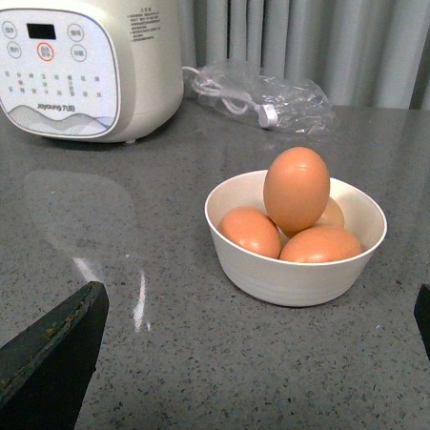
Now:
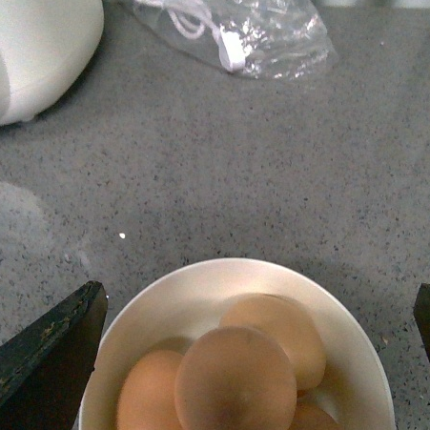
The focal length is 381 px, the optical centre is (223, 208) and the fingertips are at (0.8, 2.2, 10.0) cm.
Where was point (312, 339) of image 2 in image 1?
[336, 214]
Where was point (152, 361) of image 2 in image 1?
[235, 212]
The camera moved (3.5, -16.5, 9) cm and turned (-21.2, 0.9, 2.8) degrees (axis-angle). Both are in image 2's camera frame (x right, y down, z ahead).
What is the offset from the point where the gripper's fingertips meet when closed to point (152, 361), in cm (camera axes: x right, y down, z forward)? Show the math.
Same point in image 1: (235, 212)
Lens distortion: small
Corrected for the turn = (235, 212) rotated by (21.2, -0.9, -2.8) degrees = (226, 64)
Shift in y = 64 - 361 = -297 px
Pixels from centre = 64 - 208 = -144 px
Depth = (focal length · move down - pixels from centre · move ahead) / shift = (381 · (-16.5) - (-144) · 9) / (-297) = (-6286.5 - (-1296)) / (-297) = -4990.5 / (-297) = 16.8 cm
Right of the camera = (x - centre x) · depth / focal length = (152 - 223) · 16.8 / 381 = -3.1 cm
Down from the camera = (y - centre y) · depth / focal length = (361 - 208) · 16.8 / 381 = 6.7 cm
From the fingertips = (right, down, depth) - fingertips = (-3.1, 6.7, 16.8) - (0.8, 2.2, 10.0) = (-3.9, 4.5, 6.8) cm
Between the fingers? no
